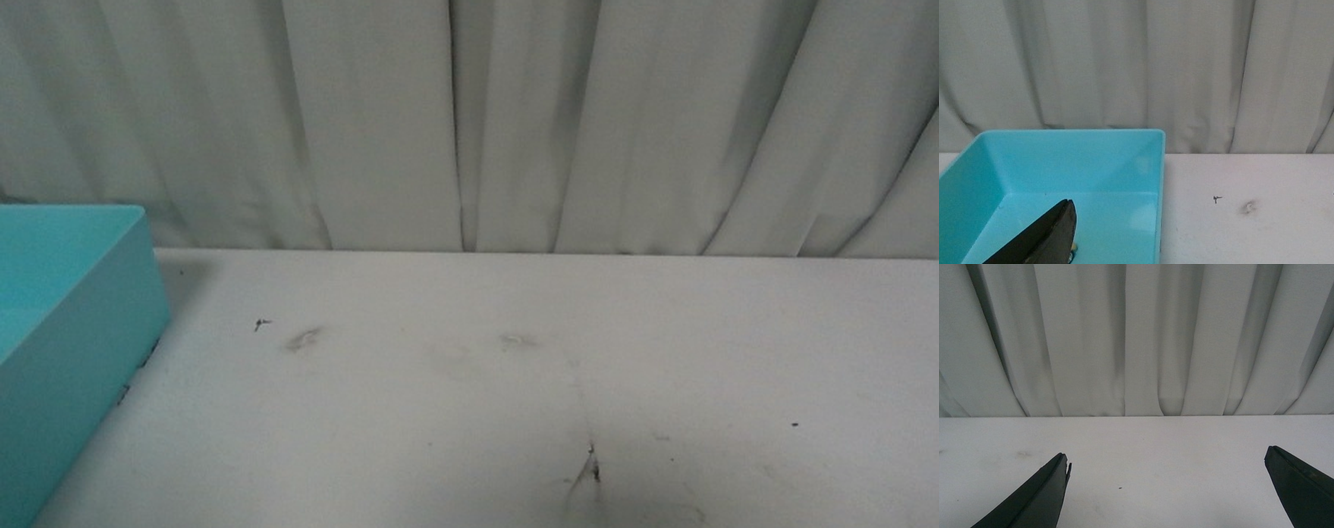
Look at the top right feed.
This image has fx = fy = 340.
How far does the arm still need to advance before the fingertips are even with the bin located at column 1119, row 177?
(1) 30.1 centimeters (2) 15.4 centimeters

1

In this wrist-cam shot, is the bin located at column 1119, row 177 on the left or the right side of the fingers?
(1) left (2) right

1

